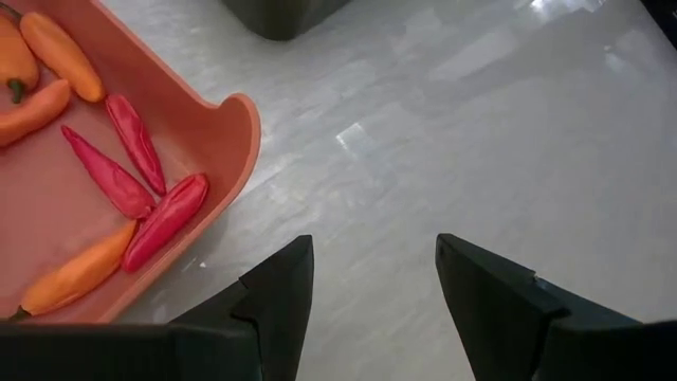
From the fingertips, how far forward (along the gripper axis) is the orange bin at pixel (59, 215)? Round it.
About 5 cm.
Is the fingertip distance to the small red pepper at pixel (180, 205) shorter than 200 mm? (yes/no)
Yes.
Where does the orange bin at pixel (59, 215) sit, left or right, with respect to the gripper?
Left.
